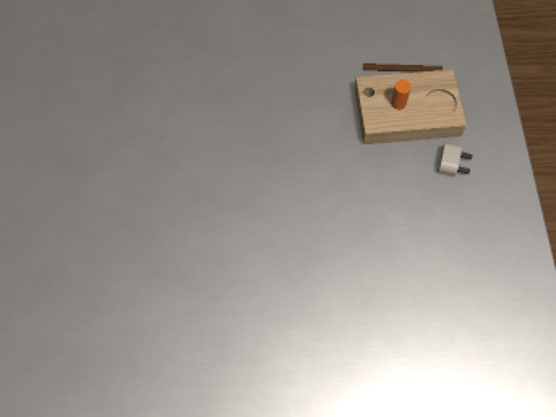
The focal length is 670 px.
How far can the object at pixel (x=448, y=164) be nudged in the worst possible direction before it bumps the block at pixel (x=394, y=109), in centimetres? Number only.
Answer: 1.6
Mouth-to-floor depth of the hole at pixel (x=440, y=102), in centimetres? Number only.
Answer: 0.6
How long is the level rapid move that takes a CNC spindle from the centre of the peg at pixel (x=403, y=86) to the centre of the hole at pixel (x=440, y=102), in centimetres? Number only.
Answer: 5.7
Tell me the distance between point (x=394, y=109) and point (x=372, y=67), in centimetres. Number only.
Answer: 9.2
